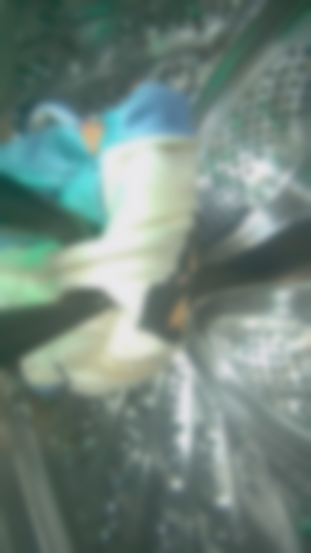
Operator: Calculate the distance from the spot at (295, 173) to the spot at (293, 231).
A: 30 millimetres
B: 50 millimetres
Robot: B: 50 millimetres
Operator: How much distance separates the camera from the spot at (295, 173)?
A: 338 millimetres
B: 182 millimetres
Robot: B: 182 millimetres
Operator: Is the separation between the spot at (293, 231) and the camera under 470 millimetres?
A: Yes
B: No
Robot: A: Yes
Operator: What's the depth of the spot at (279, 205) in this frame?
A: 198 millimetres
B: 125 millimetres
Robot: A: 198 millimetres
